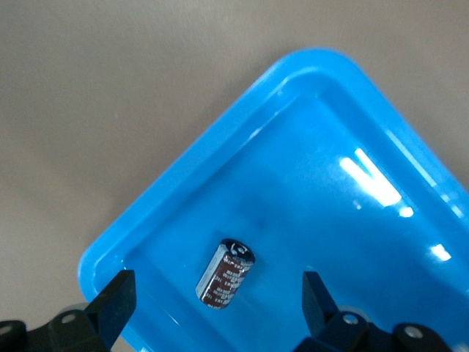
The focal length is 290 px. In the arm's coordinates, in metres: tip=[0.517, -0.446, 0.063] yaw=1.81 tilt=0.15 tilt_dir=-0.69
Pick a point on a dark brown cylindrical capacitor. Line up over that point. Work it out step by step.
Dark brown cylindrical capacitor: at (233, 259)
Spot straight below the gripper: (229, 254)
Error right in the picture ≈ 0.002 m
Error up in the picture ≈ -0.003 m
Picture right, in the arm's axes = (cos(yaw), sin(yaw)) = (cos(1.81), sin(1.81)) = (-0.237, 0.972)
Picture up, in the arm's axes = (-sin(yaw), cos(yaw)) = (-0.972, -0.237)
Move = error right × picture right + error up × picture up = 0.002 × (-0.237, 0.972) + (-0.003) × (-0.972, -0.237) = (0.002, 0.003) m
New position = tip + move = (0.517, -0.446) + (0.002, 0.003) = (0.519, -0.443) m
Distance to move = √(0.002² + 0.003²) = 0.004 m
Lined up before moving (within 0.02 m)? 0.004 < 0.02, so yes
